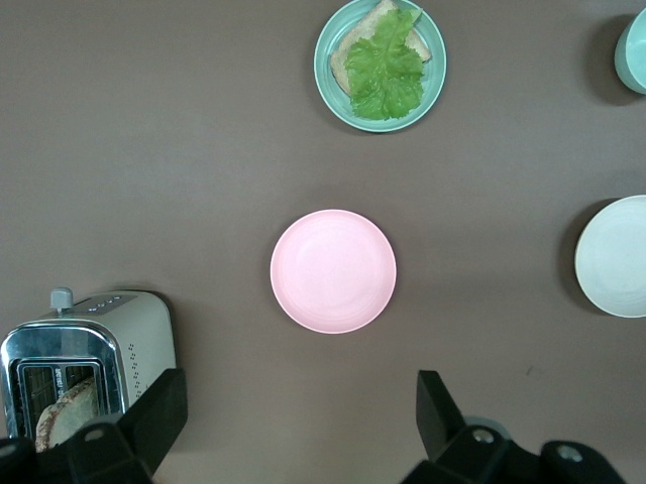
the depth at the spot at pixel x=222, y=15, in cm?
about 59.6 centimeters
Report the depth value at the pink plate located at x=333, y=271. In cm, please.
about 64.1 centimeters
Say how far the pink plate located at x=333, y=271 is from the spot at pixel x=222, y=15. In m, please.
about 0.434 meters
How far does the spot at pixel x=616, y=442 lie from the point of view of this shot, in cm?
about 67.9 centimeters
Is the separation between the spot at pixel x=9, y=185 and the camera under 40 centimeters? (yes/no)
no
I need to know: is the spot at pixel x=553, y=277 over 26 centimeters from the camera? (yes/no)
yes
